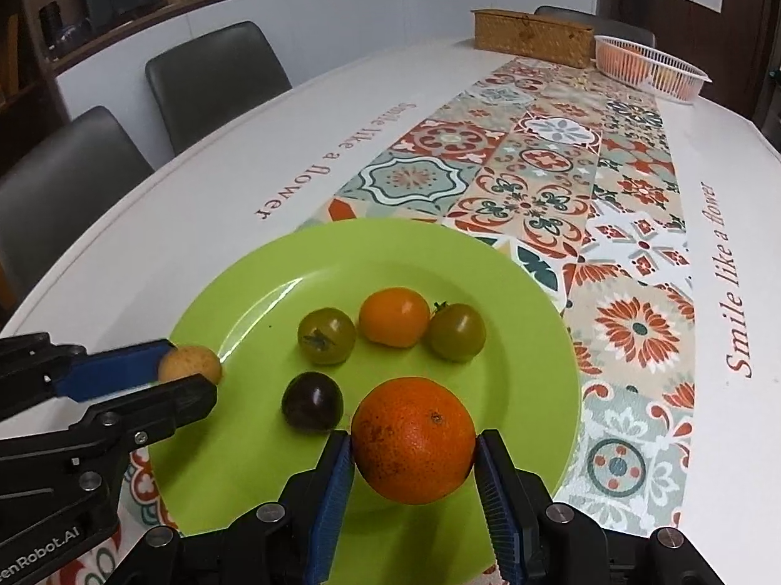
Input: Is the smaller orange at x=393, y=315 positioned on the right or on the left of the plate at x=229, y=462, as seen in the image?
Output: right
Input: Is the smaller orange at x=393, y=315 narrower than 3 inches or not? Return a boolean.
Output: true
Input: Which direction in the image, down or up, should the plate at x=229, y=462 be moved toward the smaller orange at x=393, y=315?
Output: up
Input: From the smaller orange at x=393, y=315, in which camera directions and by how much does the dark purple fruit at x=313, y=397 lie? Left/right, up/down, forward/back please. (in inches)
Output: left 1.3 inches, down 1.4 inches and back 0.9 inches
